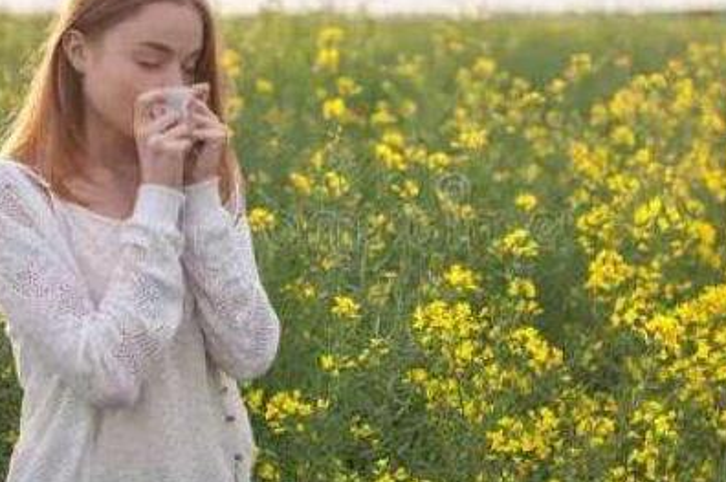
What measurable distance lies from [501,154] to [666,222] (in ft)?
6.90

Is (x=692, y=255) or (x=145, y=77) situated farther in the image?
(x=692, y=255)

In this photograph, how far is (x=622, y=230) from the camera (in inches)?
226

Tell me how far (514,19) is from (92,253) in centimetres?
1443

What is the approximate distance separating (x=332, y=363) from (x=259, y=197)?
234 cm

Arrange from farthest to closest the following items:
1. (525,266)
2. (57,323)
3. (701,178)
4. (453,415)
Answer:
(701,178) > (525,266) > (453,415) > (57,323)

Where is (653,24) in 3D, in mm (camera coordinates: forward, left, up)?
(16262, -2653, 1975)

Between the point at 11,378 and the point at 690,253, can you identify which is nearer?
the point at 11,378

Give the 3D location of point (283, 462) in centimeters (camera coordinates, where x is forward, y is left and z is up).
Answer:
(411, 18, -51)

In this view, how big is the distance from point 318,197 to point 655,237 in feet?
3.45

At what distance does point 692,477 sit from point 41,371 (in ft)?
6.69

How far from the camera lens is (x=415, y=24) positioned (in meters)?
14.9

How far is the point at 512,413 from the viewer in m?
4.37

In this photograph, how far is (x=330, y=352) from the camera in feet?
13.7

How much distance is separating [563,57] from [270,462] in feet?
29.2

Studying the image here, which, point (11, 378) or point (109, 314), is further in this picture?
point (11, 378)

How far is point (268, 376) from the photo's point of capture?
4546mm

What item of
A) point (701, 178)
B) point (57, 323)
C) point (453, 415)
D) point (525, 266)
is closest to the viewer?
point (57, 323)

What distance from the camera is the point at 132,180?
2.78 meters

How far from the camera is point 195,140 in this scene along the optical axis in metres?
2.61

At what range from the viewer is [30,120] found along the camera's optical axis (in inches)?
110

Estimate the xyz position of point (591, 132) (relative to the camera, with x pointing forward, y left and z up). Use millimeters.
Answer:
(8218, -1052, 498)

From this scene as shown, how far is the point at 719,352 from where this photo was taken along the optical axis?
4.39 m
